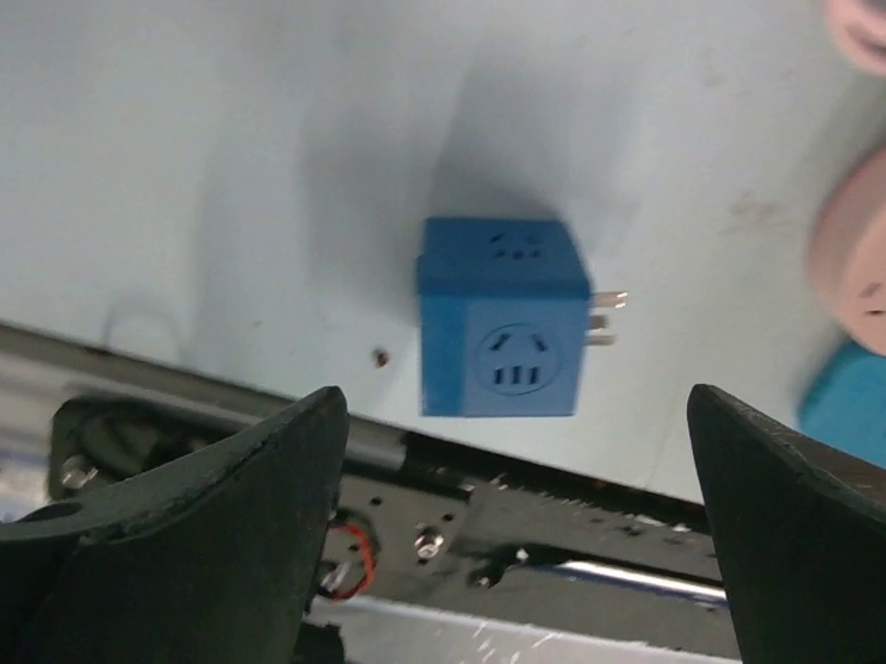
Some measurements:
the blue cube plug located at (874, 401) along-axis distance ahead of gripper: 0.08 meters
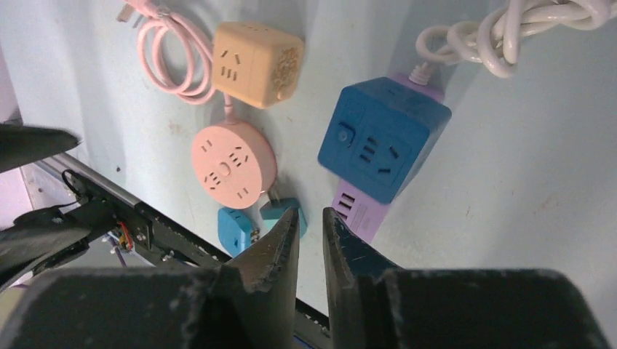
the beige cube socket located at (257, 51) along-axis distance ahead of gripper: 0.15 meters
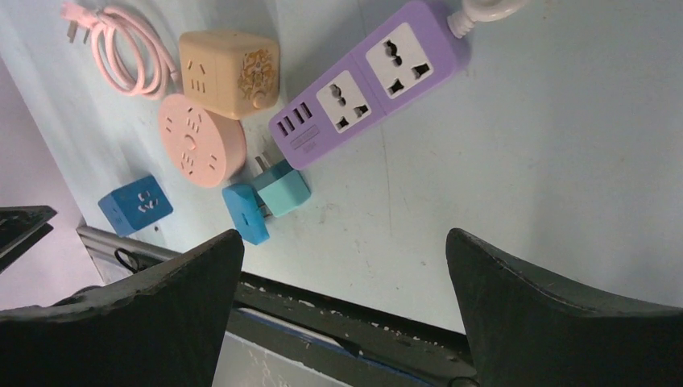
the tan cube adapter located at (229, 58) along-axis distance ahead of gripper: 0.15 meters
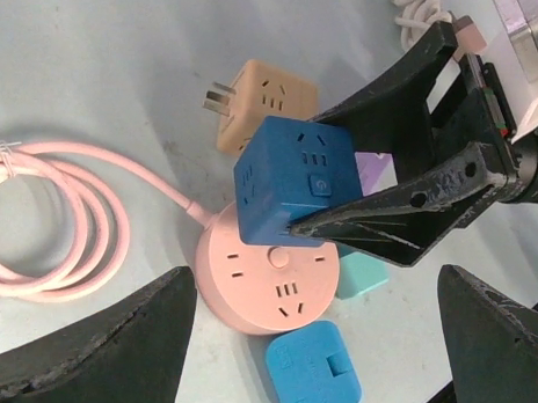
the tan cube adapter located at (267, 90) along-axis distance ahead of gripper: 0.21 meters
